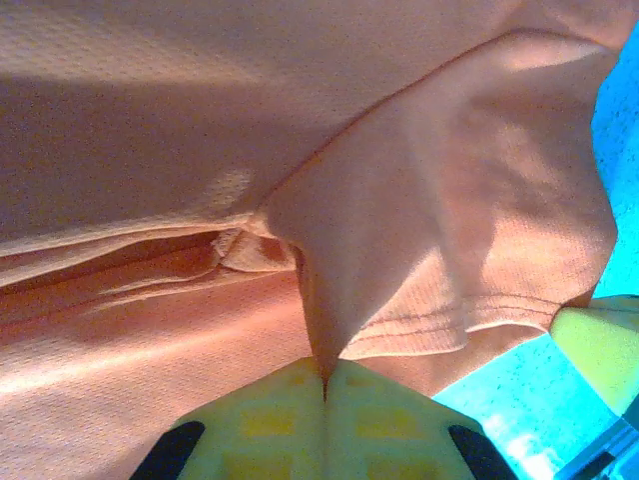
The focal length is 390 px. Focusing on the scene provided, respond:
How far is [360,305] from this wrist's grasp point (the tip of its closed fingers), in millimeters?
24

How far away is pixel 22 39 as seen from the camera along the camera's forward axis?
7.3 cm

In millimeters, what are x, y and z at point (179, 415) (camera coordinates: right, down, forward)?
(-46, 58, 127)

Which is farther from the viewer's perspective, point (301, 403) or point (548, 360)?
point (548, 360)

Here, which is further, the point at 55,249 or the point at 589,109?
the point at 589,109

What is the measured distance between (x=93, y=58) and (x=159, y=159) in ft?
0.077

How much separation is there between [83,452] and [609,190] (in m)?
0.278

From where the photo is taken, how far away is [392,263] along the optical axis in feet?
0.377

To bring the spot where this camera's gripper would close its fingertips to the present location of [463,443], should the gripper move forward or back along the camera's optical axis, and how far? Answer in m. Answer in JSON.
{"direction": "back", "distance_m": 0.036}

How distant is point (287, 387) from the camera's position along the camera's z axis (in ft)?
0.248

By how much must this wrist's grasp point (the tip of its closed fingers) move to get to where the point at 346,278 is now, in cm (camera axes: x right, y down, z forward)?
(0.6, -2.4, 1.4)

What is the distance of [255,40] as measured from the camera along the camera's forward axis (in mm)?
91

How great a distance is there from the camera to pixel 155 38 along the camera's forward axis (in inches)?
3.22

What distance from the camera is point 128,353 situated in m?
0.111

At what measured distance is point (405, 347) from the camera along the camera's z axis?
0.421 feet

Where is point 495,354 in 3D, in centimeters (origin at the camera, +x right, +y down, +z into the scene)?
(9.0, 5.8, 19.6)

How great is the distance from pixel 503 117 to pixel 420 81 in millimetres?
40

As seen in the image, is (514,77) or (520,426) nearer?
(514,77)

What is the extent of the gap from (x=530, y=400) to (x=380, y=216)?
0.743 feet

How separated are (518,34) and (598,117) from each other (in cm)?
10.4

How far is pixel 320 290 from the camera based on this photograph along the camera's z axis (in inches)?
4.11

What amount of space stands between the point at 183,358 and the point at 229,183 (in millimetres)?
61

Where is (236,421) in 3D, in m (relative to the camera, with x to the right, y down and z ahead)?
(-0.014, 0.031, 0.066)

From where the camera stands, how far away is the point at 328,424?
0.217 feet

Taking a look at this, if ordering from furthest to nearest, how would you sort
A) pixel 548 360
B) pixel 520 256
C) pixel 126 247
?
1. pixel 548 360
2. pixel 520 256
3. pixel 126 247

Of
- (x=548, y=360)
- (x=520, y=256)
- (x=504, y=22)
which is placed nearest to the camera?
(x=504, y=22)

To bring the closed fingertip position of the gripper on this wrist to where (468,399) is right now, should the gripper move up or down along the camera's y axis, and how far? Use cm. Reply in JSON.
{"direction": "down", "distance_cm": 5.7}
